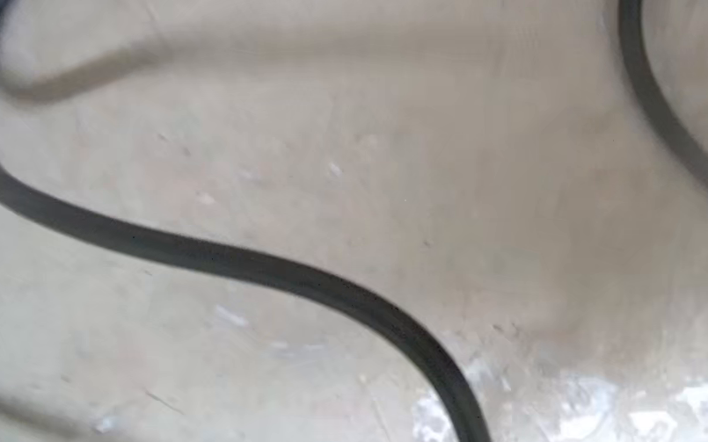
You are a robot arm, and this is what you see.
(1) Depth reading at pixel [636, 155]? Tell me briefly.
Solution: Pixel [636, 155] sits about 123mm away.
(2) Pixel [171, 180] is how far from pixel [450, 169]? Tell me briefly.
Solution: Roughly 69mm in a straight line.
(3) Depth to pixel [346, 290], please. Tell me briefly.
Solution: Depth: 143mm.
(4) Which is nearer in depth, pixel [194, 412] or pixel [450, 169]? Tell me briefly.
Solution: The nearer one is pixel [450, 169].
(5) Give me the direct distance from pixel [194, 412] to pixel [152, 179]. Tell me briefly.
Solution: Straight line: 56mm.
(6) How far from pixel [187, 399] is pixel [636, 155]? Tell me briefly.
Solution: Straight line: 124mm.
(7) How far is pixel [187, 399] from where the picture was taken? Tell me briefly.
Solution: Pixel [187, 399] sits about 163mm away.
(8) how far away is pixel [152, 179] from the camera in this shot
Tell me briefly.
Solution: Depth: 160mm.
